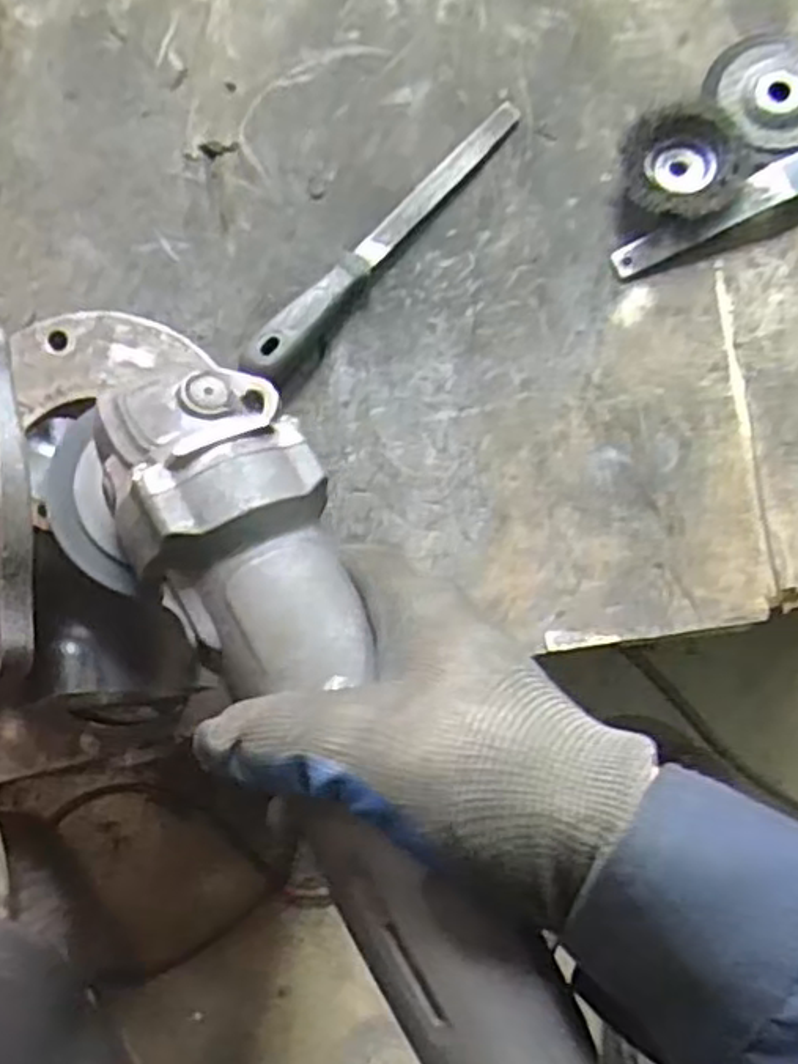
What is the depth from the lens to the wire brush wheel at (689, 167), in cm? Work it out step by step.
Edges: (619, 160), (742, 160)
Physical size parallel to the image plane ≈ 8.3 cm
Apparent size = 742 - 619 = 123 px
Focal length ≈ 930 px
Distance from the camera = focal length × physical size / apparent size = 930 × 8.3 / 123 = 62.8 cm
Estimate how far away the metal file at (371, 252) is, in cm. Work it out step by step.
Edges: (508, 101), (256, 375)
Physical size parallel to the image plane ≈ 24.9 cm
Apparent size = √((508 - 256)² + (375 - 101)²) = 372 px
Distance from the camera = focal length × physical size / apparent size = 930 × 24.9 / 372 = 62.2 cm
